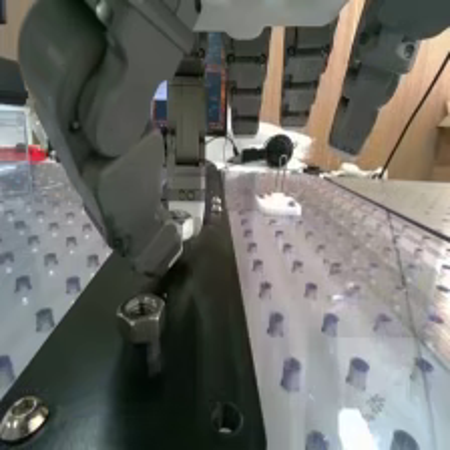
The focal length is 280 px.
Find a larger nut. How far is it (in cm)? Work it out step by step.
Location: (141, 320)
Edge pixels: (117, 318), (163, 318)
Apparent size = 163 - 117 = 46 px
Actual size: about 1.3 cm
Depth = focal length * actual size / apparent size = 280 * 1.3 / 46 = 7.9 cm
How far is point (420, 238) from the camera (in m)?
0.224
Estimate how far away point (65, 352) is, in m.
0.087
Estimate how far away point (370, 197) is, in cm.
36.0
